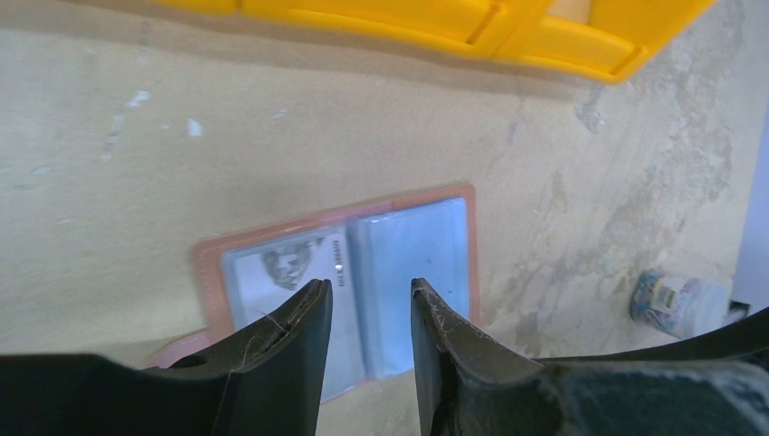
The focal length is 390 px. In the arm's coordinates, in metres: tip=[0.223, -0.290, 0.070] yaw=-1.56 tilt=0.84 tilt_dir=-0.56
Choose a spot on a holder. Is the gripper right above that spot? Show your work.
Holder: at (413, 241)
Spot straight below the gripper: (315, 256)
Error right in the image ≈ 0.057 m
Error up in the image ≈ 0.003 m
Image right, in the arm's axes = (cos(yaw), sin(yaw)) = (cos(-1.56), sin(-1.56)) = (0.011, -1.000)
Image up, in the arm's axes = (-sin(yaw), cos(yaw)) = (1.000, 0.011)
Move = error right × image right + error up × image up = 0.057 × (0.011, -1.000) + 0.003 × (1.000, 0.011) = (0.004, -0.057) m
Goal = tip + move = (0.223, -0.290) + (0.004, -0.057) = (0.227, -0.347) m
Length of the move = √(0.004² + (-0.057)²) = 0.057 m
Lined up (within 0.02 m)? 0.057 ≥ 0.02, so no
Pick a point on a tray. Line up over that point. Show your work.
Tray: at (508, 27)
Spot straight below the gripper: (315, 256)
Error right in the image ≈ 0.079 m
Error up in the image ≈ 0.110 m
Image right, in the arm's axes = (cos(yaw), sin(yaw)) = (cos(-1.56), sin(-1.56)) = (0.011, -1.000)
Image up, in the arm's axes = (-sin(yaw), cos(yaw)) = (1.000, 0.011)
Move = error right × image right + error up × image up = 0.079 × (0.011, -1.000) + 0.110 × (1.000, 0.011) = (0.111, -0.078) m
Goal = tip + move = (0.223, -0.290) + (0.111, -0.078) = (0.334, -0.368) m
Length of the move = √(0.111² + (-0.078)²) = 0.136 m
Lined up to begin with (within 0.02 m)? 0.136 ≥ 0.02, so no
